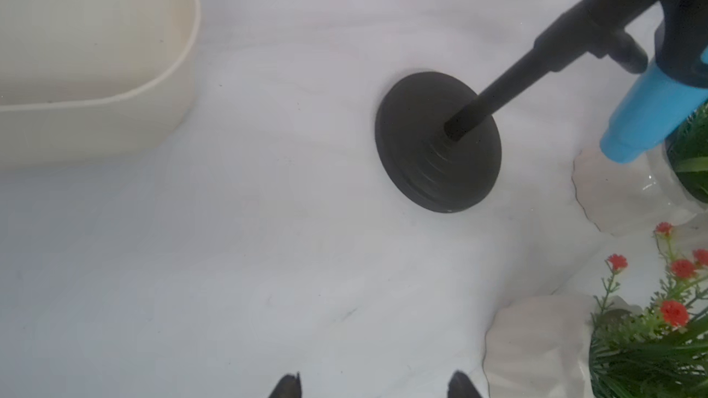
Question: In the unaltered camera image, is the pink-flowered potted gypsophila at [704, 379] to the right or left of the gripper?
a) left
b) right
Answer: b

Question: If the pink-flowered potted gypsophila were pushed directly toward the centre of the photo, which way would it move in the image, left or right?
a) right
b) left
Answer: b

